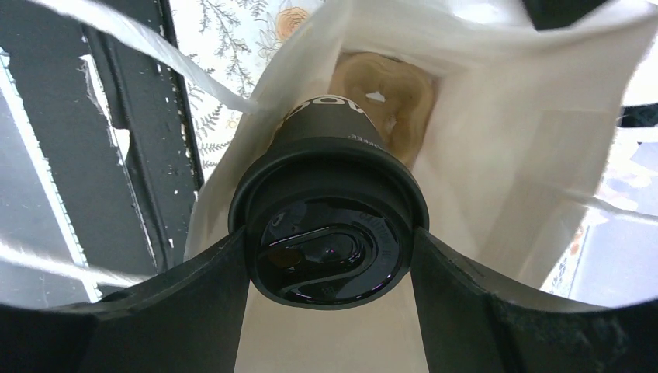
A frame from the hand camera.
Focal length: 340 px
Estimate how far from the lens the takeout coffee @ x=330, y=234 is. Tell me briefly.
Depth: 13.4 centimeters.
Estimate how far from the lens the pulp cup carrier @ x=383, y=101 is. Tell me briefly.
Depth: 35.2 centimeters.
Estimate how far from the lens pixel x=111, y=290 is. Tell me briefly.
Depth: 36.1 centimeters.
